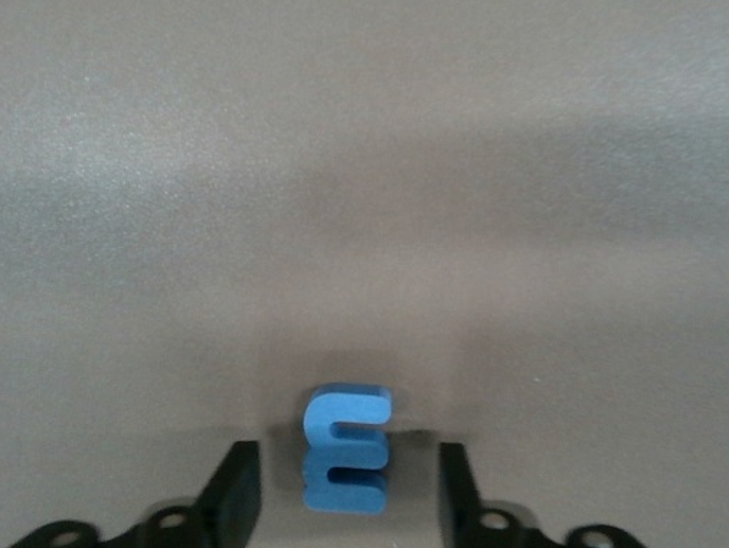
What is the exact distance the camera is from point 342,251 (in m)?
0.153

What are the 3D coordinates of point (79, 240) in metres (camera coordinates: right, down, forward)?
(-0.080, -0.009, 0.158)

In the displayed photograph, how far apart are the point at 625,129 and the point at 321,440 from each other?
0.383 ft

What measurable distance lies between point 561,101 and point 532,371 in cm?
7.3

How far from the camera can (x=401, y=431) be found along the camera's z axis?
16.1cm

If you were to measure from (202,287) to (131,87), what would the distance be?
5.6 centimetres

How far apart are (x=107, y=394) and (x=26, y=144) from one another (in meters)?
0.073

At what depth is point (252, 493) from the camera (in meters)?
0.153

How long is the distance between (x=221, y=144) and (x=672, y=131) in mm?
118

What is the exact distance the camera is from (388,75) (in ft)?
0.474

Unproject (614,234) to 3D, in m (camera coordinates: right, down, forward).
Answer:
(0.067, -0.011, 0.147)

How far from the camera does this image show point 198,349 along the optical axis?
6.35 inches

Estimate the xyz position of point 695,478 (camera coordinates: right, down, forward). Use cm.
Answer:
(9.6, 5.9, 15.7)

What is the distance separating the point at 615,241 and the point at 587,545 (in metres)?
0.079

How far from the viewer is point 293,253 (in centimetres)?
15.4

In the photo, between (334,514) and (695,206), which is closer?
(695,206)

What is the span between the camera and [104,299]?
0.161m

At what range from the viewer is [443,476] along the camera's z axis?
145 mm

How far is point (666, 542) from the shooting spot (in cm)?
16.1
